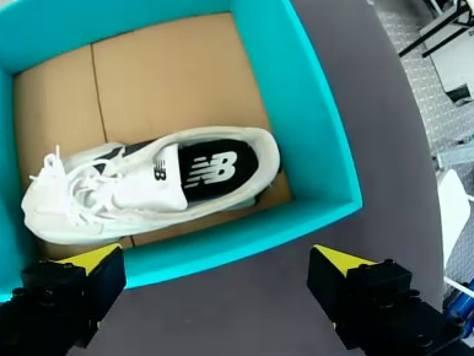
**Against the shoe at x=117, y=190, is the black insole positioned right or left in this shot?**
right

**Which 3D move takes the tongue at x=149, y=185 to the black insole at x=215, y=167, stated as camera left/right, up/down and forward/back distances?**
right: 2.1 inches, up: 0.5 inches, forward: 2.7 inches

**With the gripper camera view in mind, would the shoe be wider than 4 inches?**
no

